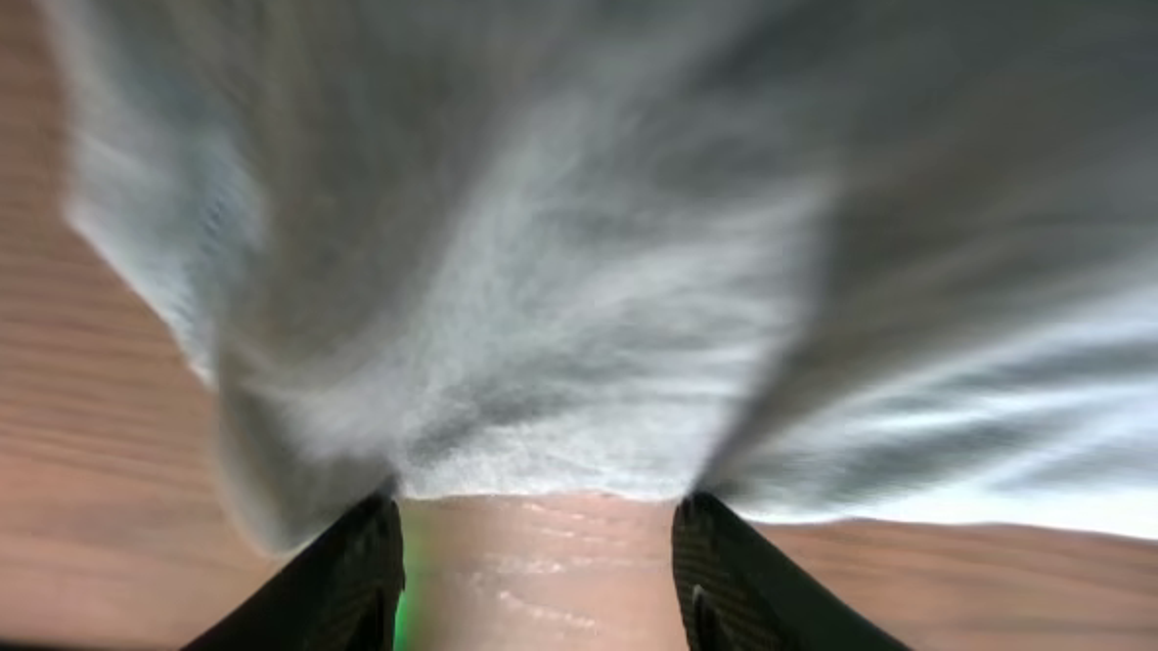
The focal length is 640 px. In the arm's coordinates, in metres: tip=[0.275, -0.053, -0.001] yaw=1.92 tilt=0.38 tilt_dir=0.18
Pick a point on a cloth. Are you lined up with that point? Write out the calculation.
Cloth: at (634, 221)
Spot straight below the gripper: (536, 461)
Error right in the picture: about 0.009 m
Error up in the picture: about 0.051 m
Picture right, in the arm's axes = (cos(yaw), sin(yaw)) = (cos(1.92), sin(1.92)) = (-0.342, 0.940)
Picture up, in the arm's axes = (-sin(yaw), cos(yaw)) = (-0.940, -0.342)
Move = error right * picture right + error up * picture up = 0.009 * (-0.342, 0.940) + 0.051 * (-0.940, -0.342) = (-0.051, -0.009) m
Goal = tip + move = (0.275, -0.053) + (-0.051, -0.009) = (0.224, -0.062) m
Distance to move = sqrt((-0.051)^2 + (-0.009)^2) = 0.052 m
Lined up (within 0.02 m)? 0.052 >= 0.02, so no
